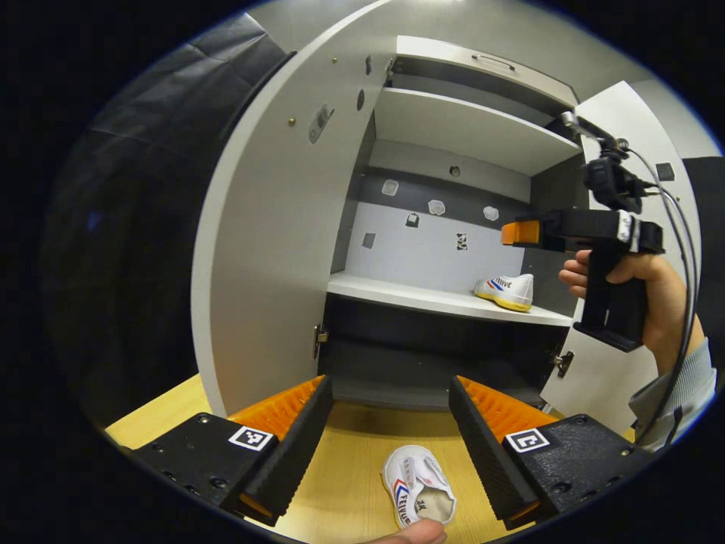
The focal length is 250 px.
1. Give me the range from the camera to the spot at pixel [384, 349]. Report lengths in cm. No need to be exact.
56 cm.
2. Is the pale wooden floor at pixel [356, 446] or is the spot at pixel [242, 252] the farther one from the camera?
The pale wooden floor at pixel [356, 446].
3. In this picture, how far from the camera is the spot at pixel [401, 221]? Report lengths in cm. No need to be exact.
62 cm.
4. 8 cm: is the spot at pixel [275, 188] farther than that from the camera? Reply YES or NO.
YES.
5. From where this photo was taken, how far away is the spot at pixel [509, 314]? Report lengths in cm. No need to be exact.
33 cm.
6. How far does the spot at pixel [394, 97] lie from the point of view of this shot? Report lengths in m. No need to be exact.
0.38 m.
